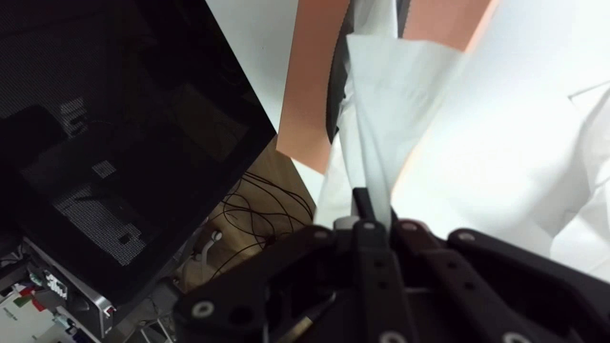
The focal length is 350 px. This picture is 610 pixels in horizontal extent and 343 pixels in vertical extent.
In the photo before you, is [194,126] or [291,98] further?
[194,126]

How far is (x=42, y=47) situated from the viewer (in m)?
0.505

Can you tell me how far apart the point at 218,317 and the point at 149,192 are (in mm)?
525

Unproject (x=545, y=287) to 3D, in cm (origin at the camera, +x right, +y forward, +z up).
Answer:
(6.8, 9.9, -3.3)

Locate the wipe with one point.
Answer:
(395, 91)

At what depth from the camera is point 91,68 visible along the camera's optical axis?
1.773 ft

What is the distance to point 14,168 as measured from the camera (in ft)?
1.562

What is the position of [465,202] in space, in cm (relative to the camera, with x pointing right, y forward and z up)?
(18.2, 40.2, -3.4)

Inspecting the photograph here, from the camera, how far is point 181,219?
0.557 meters

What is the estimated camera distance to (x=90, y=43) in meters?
0.536

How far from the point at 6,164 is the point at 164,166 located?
20.0 centimetres

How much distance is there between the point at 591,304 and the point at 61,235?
56.3 cm

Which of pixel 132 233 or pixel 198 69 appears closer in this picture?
pixel 132 233

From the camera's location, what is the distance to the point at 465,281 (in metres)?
0.091

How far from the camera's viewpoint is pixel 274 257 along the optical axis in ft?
0.351

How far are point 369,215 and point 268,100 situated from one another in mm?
366

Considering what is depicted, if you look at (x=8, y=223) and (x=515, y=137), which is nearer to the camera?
(x=515, y=137)

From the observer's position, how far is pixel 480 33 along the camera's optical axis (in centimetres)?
20.4
